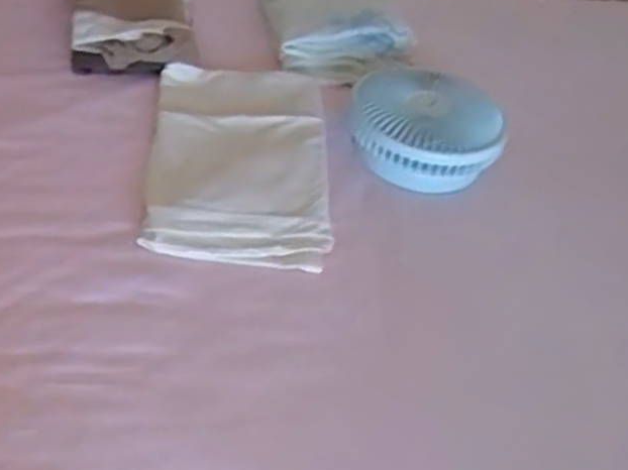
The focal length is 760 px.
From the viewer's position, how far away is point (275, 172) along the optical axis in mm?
821

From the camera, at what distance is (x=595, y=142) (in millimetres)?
1559

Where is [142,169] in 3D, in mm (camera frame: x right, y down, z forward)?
(-185, -70, 810)

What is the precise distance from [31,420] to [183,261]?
0.213 meters

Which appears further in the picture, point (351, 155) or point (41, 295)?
point (351, 155)

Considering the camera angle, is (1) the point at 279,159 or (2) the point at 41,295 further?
(1) the point at 279,159

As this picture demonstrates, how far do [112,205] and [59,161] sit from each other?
9.7 cm

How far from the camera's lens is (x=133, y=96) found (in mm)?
904

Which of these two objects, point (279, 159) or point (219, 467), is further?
point (279, 159)

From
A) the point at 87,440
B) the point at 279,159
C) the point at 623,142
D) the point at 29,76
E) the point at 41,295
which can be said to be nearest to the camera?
the point at 87,440

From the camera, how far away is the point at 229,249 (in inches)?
29.04

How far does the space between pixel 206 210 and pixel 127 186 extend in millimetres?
103

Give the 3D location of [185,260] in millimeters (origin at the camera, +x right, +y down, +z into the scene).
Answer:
(-126, 25, 731)

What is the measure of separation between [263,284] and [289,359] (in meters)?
0.087

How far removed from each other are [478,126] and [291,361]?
1.184 feet

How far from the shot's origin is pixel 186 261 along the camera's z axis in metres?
0.731

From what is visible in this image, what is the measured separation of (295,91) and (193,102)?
0.124 meters

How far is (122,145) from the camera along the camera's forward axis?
84.4cm

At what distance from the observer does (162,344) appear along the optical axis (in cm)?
66.4

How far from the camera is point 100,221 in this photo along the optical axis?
75.4 centimetres

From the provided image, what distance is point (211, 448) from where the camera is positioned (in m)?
0.603

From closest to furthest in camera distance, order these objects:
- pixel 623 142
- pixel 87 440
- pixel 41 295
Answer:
pixel 87 440, pixel 41 295, pixel 623 142

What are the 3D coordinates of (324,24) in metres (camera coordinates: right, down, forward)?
(0.012, -0.273, 1.001)
